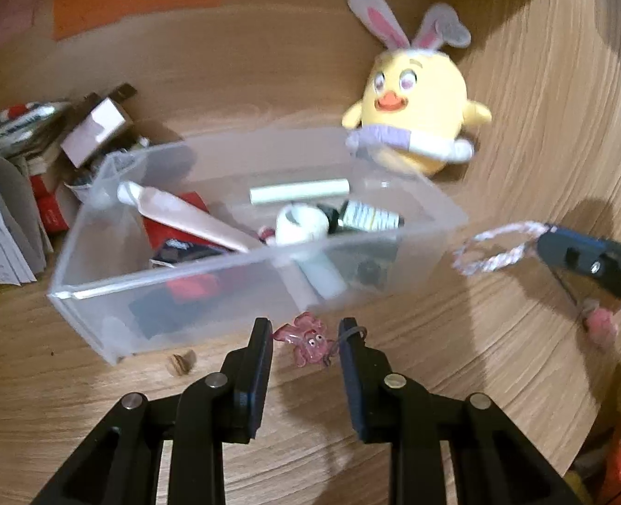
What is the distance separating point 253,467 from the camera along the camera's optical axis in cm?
12.1

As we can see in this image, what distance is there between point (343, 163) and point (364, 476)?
0.952 feet

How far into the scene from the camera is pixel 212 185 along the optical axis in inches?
10.35

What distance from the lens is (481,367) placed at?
0.173 metres

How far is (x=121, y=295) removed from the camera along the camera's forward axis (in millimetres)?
115

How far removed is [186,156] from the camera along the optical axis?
0.231m

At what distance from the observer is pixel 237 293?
0.484 ft

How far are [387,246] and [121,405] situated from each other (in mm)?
152

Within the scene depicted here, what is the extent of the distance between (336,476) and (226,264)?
0.424 ft

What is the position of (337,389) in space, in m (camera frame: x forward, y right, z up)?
(0.161, 0.017, -0.084)

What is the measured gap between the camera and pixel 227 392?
74mm

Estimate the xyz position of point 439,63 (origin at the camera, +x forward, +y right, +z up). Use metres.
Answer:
(0.269, 0.160, 0.233)

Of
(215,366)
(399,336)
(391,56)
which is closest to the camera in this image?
(215,366)

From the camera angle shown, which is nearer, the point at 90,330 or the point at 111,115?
the point at 90,330

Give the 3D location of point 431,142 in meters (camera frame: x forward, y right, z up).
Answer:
(0.278, 0.133, 0.121)

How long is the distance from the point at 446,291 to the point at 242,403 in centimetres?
20.8

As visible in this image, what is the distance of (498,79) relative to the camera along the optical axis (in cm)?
26.5

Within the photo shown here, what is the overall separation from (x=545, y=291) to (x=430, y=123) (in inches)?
9.19

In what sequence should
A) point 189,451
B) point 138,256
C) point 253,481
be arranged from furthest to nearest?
point 138,256
point 253,481
point 189,451

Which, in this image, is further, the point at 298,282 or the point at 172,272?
the point at 298,282

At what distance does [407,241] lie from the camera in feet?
0.551

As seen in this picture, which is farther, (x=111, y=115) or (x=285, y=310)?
(x=111, y=115)

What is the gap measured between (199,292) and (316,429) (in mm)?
101
